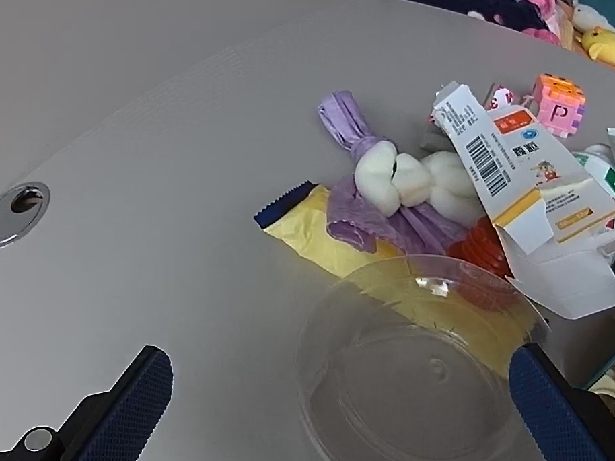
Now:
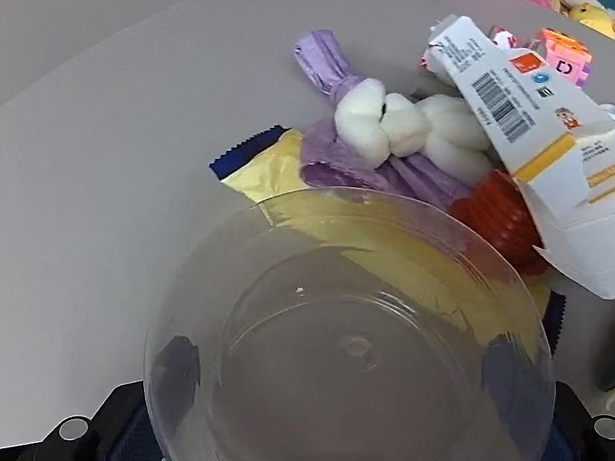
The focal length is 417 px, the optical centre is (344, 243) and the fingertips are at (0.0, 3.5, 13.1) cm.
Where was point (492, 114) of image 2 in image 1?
[480, 172]
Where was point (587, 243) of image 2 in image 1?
[554, 275]
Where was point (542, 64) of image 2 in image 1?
[532, 121]
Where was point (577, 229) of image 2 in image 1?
[547, 264]
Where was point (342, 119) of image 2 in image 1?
[361, 177]
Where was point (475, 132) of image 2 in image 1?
[469, 185]
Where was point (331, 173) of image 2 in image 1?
[351, 228]
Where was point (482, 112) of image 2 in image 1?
[472, 170]
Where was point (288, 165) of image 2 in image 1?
[318, 217]
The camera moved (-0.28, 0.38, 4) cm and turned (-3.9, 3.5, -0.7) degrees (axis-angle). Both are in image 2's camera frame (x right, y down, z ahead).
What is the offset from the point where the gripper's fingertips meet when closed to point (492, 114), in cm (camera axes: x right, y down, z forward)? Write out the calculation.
Same point in image 1: (480, 172)
Lens distortion: too large to triangulate
Depth ≈ 13.0 cm
Right of the camera ≈ 5.0 cm
Down from the camera ≈ -4.4 cm
Offset = (right, down, depth) − fingertips = (5.0, -4.4, 13.0) − (0.0, 3.5, 13.1) = (5.0, -7.9, -0.1) cm
Between the fingers? no
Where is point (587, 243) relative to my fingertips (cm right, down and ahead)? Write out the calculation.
Same point in image 1: (554, 275)
Lens distortion: too large to triangulate
Depth ≈ 11.3 cm
Right of the camera ≈ 7.5 cm
Down from the camera ≈ 0.0 cm
Offset = (right, down, depth) − fingertips = (7.5, 0.0, 11.3) − (0.0, 3.5, 13.1) = (7.5, -3.5, -1.8) cm
Between the fingers? no
